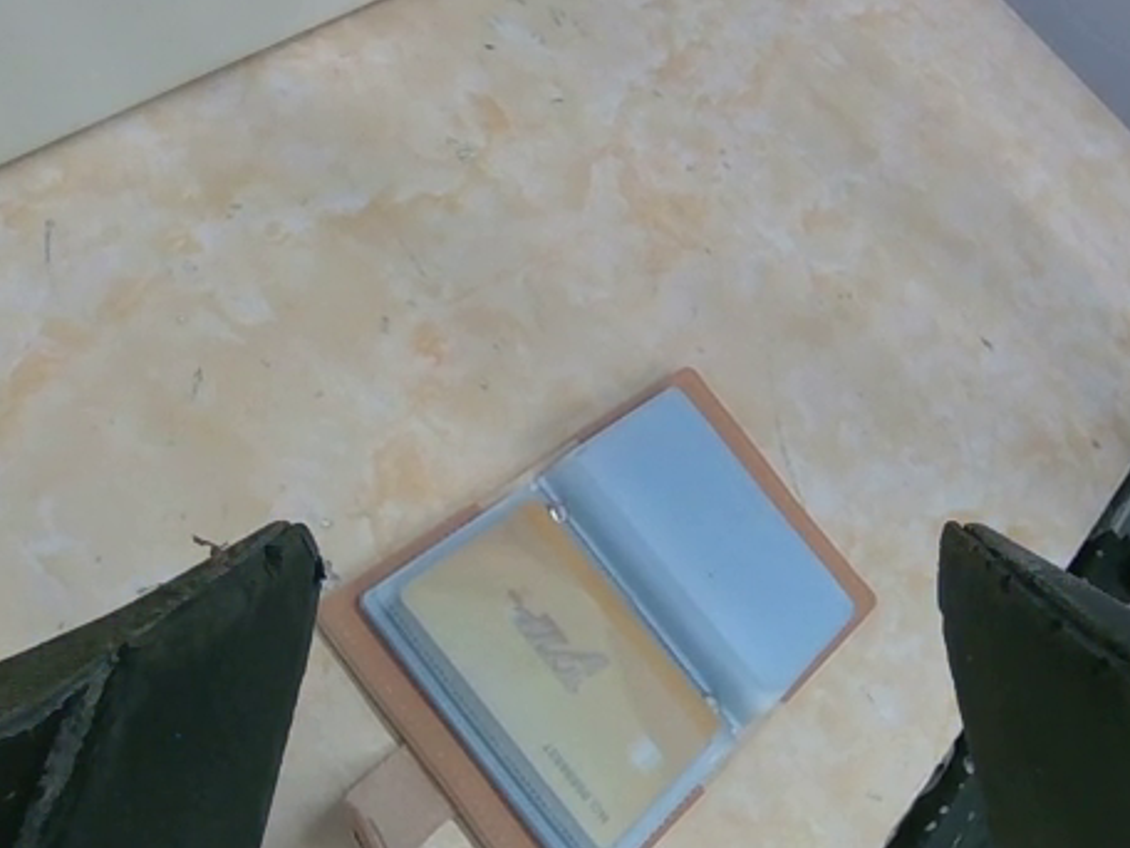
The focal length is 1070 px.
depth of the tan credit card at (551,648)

roughly 29.3cm

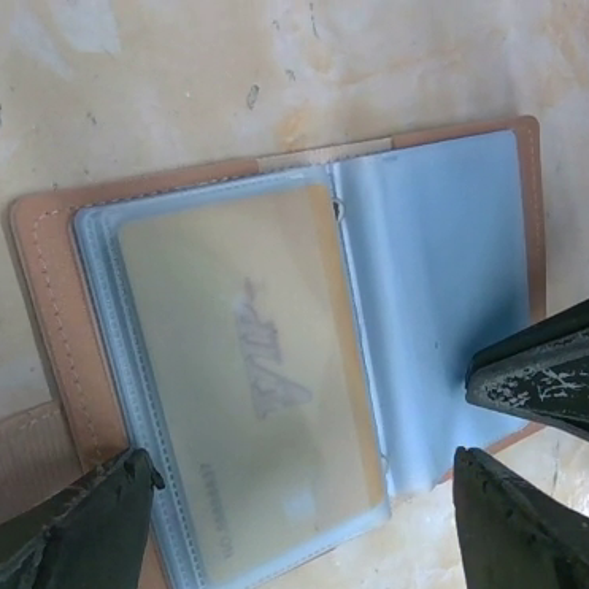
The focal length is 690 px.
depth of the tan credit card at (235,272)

roughly 16.2cm

